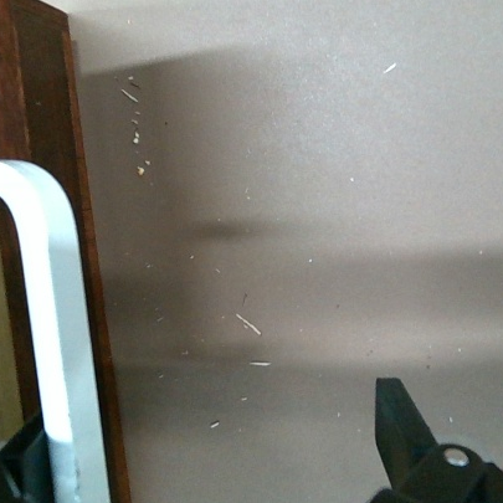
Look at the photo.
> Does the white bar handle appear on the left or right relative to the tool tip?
Left.
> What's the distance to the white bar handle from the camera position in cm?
Approx. 11.2 cm.
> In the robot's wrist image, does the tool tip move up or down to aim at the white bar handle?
Up.
